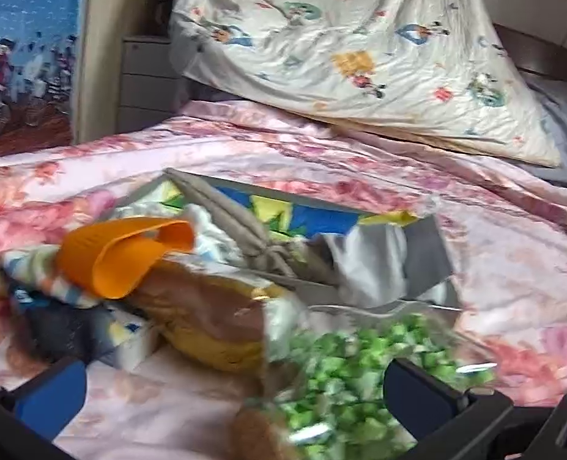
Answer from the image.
Find the depth of the spot at x=427, y=66. (in inches) Answer in a sentence.
It's about 53.9 inches away.

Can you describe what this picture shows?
A robot gripper's view of a bed with pink floral bedding, holding a jumble of items including a clear bag of small green pieces, a curled orange object and grey fabric, with a cartoon-print pillow behind.

How far is the spot at x=7, y=51 from where the picture was taken? (in inches) Tell me briefly.
About 40.3 inches from the camera.

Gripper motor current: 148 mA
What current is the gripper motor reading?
148 mA

Say whether the spot at x=558, y=123 sits closer to the lens than the bag at x=215, y=327 does.
no

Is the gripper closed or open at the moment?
Open

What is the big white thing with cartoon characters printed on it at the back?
A pillow

